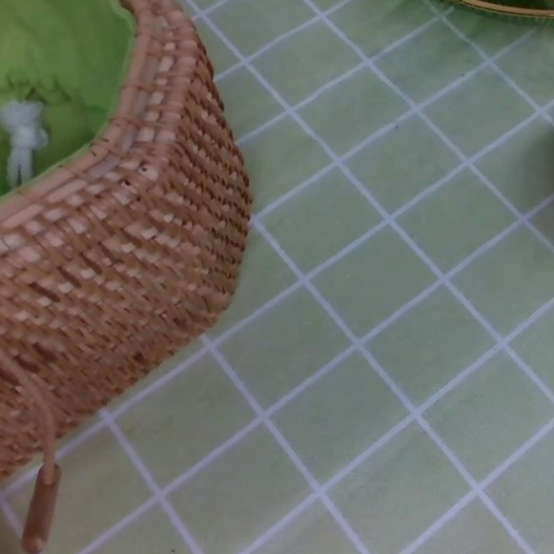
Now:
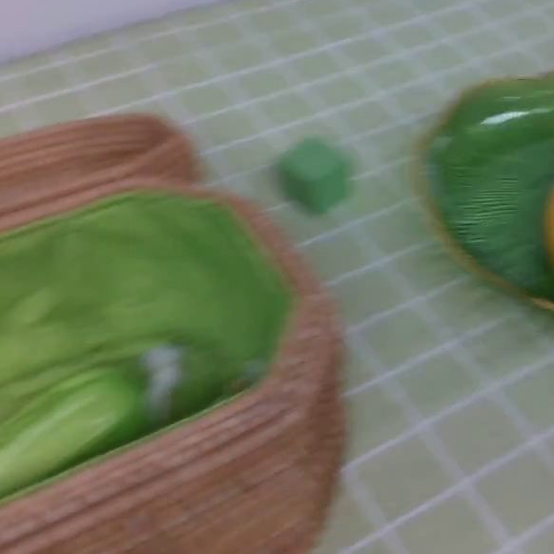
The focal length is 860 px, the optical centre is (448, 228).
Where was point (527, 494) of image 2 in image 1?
[464, 220]
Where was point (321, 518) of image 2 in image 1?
[228, 275]
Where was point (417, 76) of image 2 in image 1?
out of view
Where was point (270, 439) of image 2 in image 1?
[123, 203]
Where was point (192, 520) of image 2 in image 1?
[53, 303]
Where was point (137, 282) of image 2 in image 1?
out of view
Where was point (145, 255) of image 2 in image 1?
out of view
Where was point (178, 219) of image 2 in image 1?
out of view
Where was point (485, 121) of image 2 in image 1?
out of view
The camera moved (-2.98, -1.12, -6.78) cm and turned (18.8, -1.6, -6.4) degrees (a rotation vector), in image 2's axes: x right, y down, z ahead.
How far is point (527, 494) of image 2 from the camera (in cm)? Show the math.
In image 1: (464, 220)
Lens distortion: small
Without the rotation = (464, 220) rotated by (-18.8, 1.6, 6.4) degrees = (474, 515)
Disparity in x = 474 - 527 = -53 px
Pixels from centre = 474 - 448 = 26 px
Depth = (focal length * move right - pixels from centre * move ahead) / disparity = (860 * (-2.98) - 26 * (-6.78)) / (-53) = (-2562.8 - (-176.28)) / (-53) = -2386.52 / (-53) = 45.0 cm
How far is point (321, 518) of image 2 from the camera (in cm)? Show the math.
In image 1: (228, 275)
Lens distortion: small
Without the rotation = (228, 275) rotated by (-18.8, 1.6, 6.4) degrees = (218, 546)
Disparity in x = 218 - 321 = -103 px
Pixels from centre = 218 - 448 = -230 px
Depth = (focal length * move right - pixels from centre * move ahead) / disparity = (860 * (-2.98) - (-230) * (-6.78)) / (-103) = (-2562.8 - 1559.4) / (-103) = -4122.2 / (-103) = 40.0 cm
